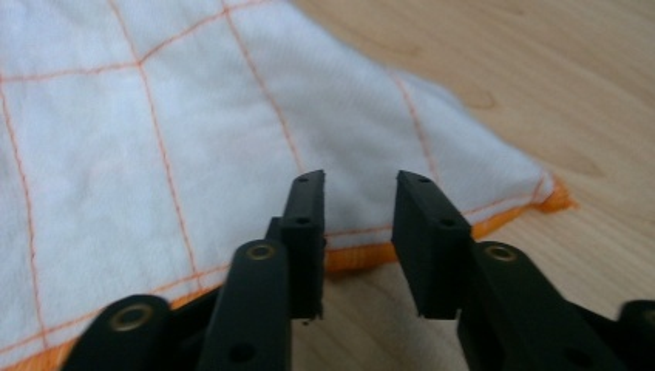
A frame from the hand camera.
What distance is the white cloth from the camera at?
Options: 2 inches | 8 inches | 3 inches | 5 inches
5 inches

